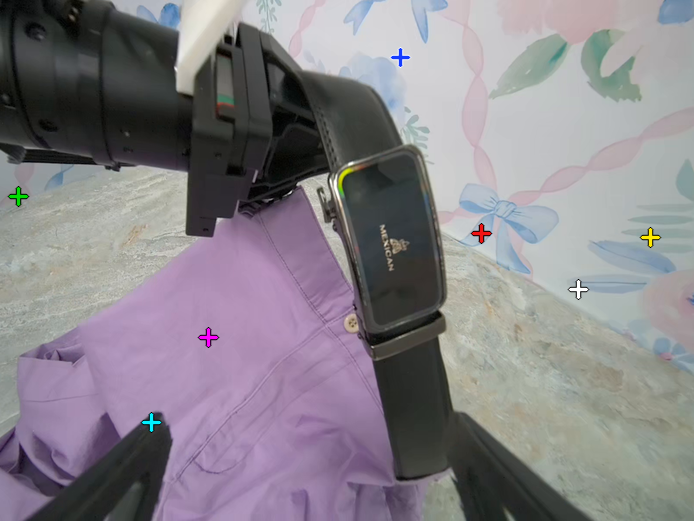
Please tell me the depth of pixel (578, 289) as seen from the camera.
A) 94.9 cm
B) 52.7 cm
B) 52.7 cm
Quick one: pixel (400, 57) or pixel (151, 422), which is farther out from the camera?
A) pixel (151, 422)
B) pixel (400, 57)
B) pixel (400, 57)
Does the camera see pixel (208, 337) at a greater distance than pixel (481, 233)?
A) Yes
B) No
B) No
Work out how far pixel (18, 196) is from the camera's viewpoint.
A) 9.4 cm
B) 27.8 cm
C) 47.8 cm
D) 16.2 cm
C) 47.8 cm
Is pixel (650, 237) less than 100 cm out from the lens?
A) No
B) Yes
B) Yes
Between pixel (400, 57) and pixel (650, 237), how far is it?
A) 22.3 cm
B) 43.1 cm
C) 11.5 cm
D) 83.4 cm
B) 43.1 cm
